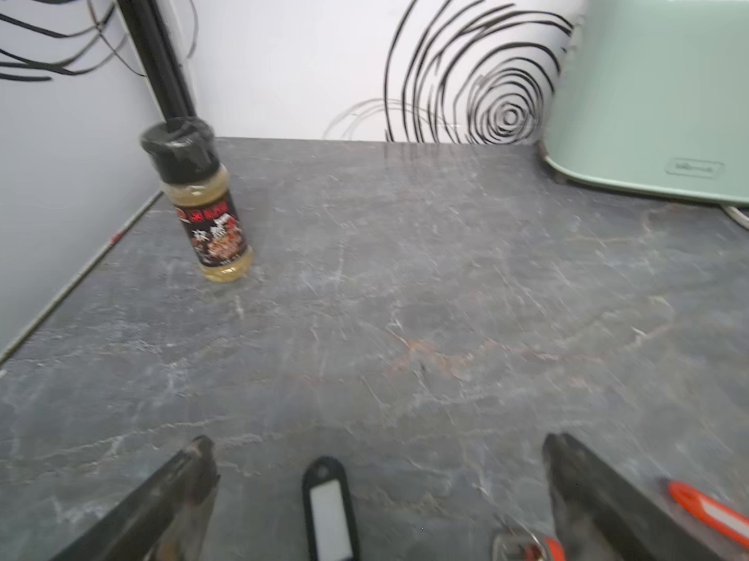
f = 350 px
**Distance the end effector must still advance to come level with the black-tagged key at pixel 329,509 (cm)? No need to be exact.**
3 centimeters

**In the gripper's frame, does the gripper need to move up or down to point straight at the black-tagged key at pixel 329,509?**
down

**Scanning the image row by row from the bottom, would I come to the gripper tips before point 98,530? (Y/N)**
N

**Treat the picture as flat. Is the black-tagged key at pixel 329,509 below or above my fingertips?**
below

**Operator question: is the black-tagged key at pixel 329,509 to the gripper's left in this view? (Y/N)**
Y

